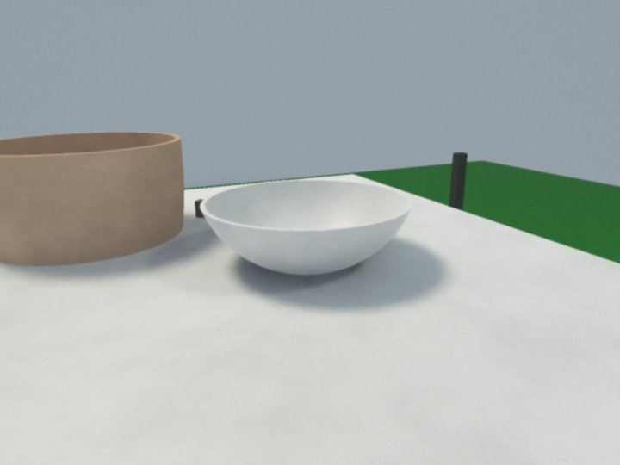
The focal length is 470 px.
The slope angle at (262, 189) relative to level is 68 deg.
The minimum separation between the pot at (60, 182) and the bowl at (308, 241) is 0.043m.
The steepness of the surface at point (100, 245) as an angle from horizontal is 82 deg.
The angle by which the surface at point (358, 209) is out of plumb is 37 deg.
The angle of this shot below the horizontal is 18 deg.
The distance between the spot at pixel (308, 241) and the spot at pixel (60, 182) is 0.177m.
